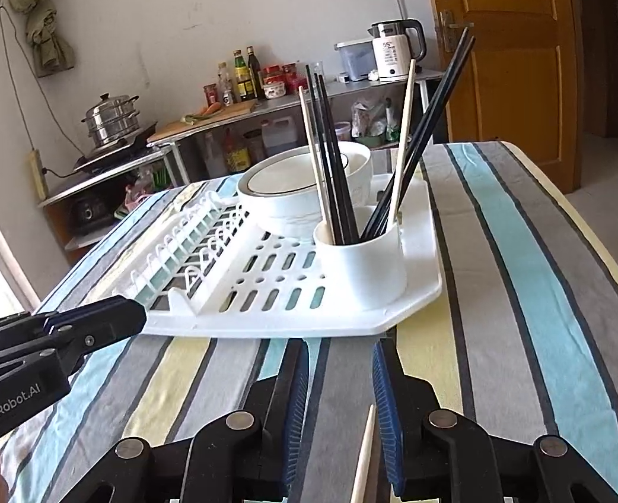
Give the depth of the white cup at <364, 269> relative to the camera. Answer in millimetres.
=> Approx. 265 millimeters.
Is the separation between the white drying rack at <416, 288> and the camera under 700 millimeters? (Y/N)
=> Y.
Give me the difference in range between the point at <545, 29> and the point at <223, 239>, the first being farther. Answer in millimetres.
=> Approx. 710 millimeters.
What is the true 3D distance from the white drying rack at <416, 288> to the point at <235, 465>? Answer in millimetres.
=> Approx. 242 millimeters.
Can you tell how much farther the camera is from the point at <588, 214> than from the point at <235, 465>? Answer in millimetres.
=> Approx. 1380 millimeters.
